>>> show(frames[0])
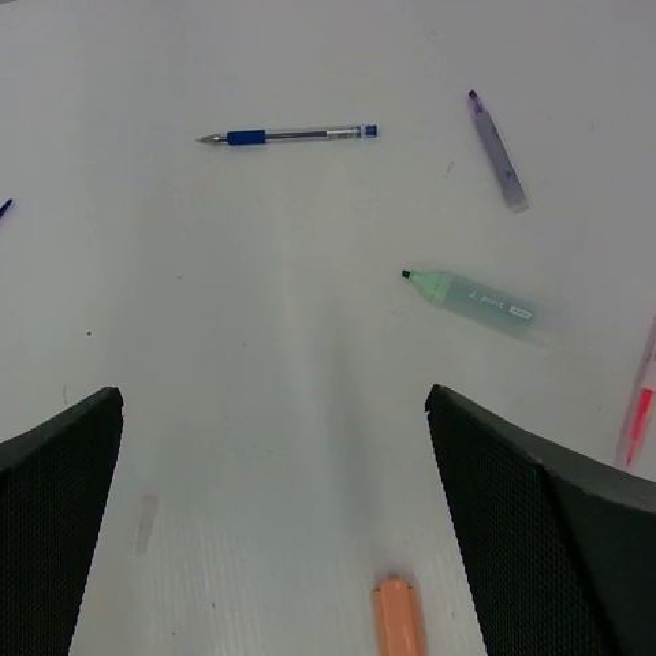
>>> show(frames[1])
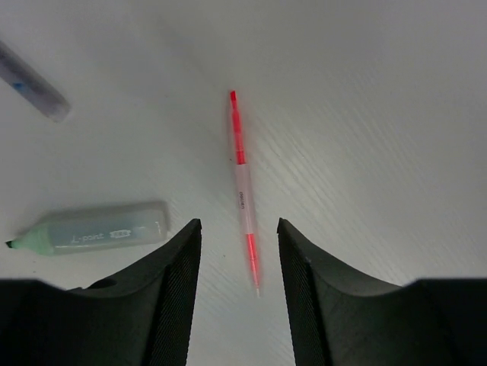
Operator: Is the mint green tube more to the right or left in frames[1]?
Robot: left
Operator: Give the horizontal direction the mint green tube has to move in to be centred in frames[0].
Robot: left
